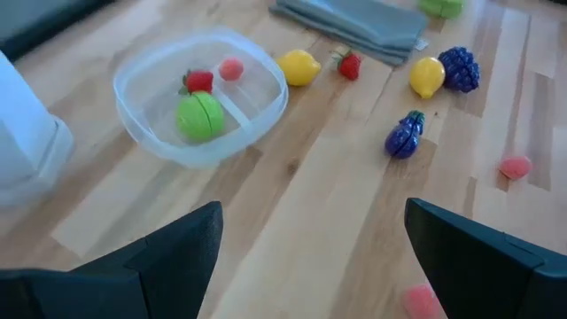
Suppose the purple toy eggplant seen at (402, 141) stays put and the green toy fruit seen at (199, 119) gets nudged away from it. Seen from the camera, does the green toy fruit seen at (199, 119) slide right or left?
left

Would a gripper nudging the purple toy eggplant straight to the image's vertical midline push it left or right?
left

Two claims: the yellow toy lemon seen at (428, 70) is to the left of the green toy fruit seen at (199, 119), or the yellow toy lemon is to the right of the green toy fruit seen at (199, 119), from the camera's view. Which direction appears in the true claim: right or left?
right

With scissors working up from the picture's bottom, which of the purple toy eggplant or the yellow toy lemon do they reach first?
the purple toy eggplant

